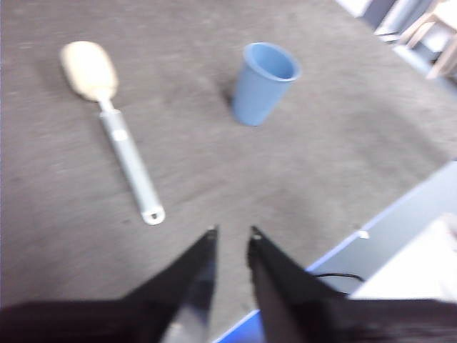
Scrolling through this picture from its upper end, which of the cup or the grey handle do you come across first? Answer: the cup
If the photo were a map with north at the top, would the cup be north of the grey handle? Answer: yes
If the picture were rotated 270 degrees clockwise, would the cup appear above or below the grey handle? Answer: above
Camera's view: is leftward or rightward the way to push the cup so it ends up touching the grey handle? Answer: leftward
